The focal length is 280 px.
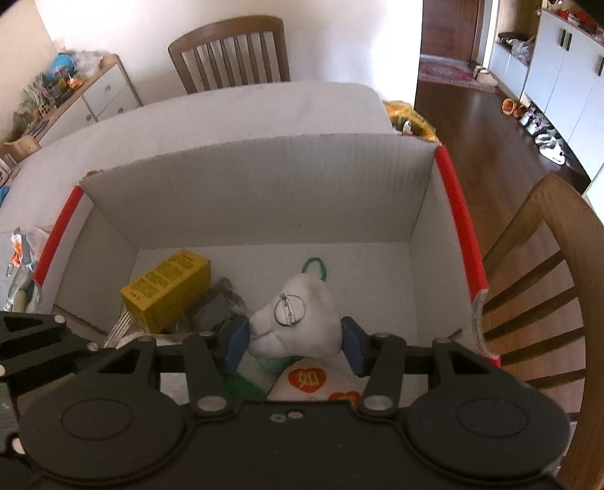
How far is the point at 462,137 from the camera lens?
4.592 ft

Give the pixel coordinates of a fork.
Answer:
[119, 330]

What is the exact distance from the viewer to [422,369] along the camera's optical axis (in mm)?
85

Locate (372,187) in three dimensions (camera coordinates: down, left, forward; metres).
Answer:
(-0.047, -0.051, 0.179)

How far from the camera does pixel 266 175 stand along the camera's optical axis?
181 mm

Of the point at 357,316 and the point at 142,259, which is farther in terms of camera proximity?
the point at 142,259

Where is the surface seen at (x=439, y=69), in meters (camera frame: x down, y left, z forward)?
(-1.632, -1.255, 1.803)

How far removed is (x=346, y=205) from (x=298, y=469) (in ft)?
0.590

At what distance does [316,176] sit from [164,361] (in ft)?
0.465

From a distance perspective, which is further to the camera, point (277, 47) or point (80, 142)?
point (277, 47)

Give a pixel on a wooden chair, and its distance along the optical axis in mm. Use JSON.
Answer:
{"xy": [230, 51], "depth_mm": 856}

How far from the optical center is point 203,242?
0.826ft

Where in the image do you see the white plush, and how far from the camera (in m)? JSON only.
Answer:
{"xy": [299, 320], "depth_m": 0.134}

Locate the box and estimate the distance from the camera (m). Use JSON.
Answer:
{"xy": [264, 181], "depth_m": 0.186}

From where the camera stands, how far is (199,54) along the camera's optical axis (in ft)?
2.769

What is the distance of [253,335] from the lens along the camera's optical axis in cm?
13.8

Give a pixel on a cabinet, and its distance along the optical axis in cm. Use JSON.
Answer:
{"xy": [98, 94], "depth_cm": 79.4}

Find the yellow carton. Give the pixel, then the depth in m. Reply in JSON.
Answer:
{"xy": [165, 292], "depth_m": 0.184}

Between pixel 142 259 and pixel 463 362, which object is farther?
pixel 142 259

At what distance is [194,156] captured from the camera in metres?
0.168

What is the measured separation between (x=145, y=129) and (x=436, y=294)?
0.498m

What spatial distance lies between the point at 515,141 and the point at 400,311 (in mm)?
2005

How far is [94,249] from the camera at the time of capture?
0.202 meters
